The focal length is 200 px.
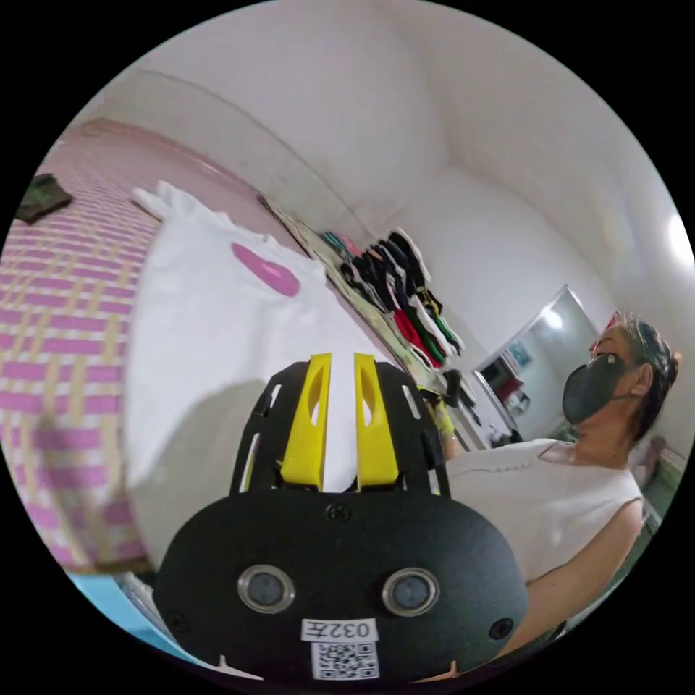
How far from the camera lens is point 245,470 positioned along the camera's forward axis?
6.3 centimetres

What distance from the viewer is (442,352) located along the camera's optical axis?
3.340 ft

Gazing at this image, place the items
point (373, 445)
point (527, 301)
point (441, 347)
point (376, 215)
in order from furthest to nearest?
point (376, 215) → point (527, 301) → point (441, 347) → point (373, 445)

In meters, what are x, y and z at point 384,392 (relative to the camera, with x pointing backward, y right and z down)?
(-0.095, 0.016, 0.018)

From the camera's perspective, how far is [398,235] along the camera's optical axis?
1065 mm

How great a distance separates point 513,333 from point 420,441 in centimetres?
217.5

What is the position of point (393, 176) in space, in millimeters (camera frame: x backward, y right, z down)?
(-1661, 467, -1902)

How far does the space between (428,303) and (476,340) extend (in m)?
0.818

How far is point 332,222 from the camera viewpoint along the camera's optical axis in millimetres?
1911

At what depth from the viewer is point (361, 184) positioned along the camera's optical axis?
1.641 metres

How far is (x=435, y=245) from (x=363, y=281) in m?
1.414

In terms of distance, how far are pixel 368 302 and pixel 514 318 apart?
1553 millimetres

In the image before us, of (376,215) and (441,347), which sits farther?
(376,215)

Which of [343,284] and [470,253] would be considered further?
[470,253]

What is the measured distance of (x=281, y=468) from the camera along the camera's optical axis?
6.3 cm

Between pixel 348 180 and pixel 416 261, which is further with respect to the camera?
pixel 348 180

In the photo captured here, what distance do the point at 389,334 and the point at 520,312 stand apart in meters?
1.636

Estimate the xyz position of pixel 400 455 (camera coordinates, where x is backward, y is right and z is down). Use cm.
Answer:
(-6.8, 1.8, 3.6)

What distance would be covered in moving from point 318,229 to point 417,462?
230.1cm

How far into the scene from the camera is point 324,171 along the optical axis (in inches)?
54.13

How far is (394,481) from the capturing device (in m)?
0.060

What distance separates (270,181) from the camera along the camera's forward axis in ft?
4.091

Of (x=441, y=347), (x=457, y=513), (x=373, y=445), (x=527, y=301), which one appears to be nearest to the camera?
(x=457, y=513)
